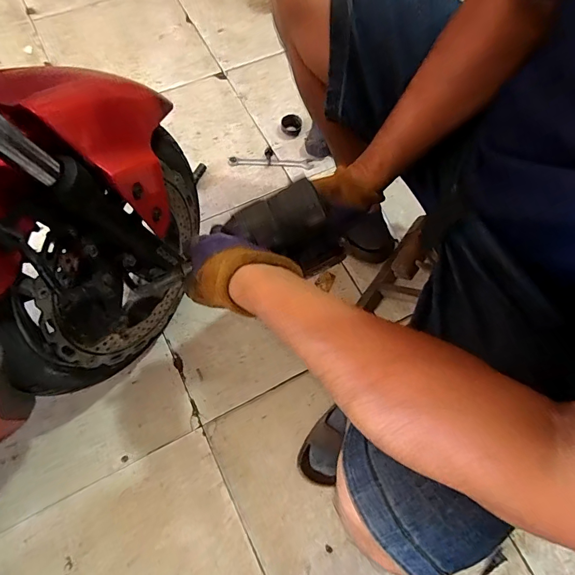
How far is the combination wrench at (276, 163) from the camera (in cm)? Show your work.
Opposite edges: (227, 161), (313, 165)
Actual size across the line of sight ≈ 20.7 cm
Apparent size = √((313 − 227)² + (165 − 161)²) = 86 px
Focal length ≈ 380 px
Distance = focal length × actual size / apparent size = 380 × 20.7 / 86 = 91.5 cm
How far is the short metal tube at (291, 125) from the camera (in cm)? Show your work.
Opposite edges: (292, 113), (292, 137)
Actual size across the line of sight ≈ 5.8 cm
Apparent size = 137 − 113 = 24 px
Distance = focal length × actual size / apparent size = 380 × 5.8 / 24 = 91.8 cm
